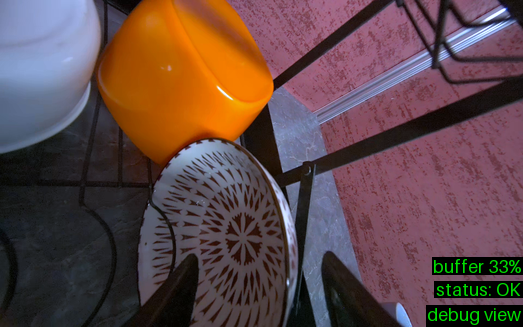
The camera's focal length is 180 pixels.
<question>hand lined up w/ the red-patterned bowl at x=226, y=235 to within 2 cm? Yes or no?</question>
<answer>no</answer>
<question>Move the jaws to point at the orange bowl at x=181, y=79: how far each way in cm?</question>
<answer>Roughly 4.0 cm to the left and 7.9 cm up.</answer>
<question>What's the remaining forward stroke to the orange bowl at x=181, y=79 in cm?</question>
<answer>4.6 cm ahead.</answer>
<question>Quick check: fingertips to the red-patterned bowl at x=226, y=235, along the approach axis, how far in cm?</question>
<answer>Roughly 4.1 cm.</answer>
